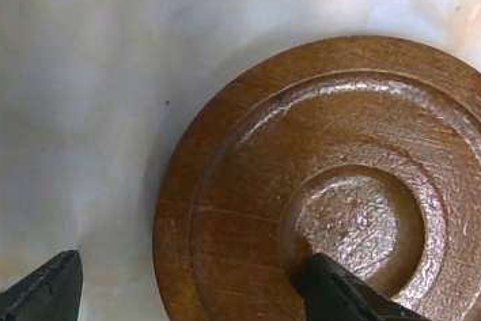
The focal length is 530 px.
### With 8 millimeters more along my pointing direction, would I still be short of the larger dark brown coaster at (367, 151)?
yes

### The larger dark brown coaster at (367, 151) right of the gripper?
yes

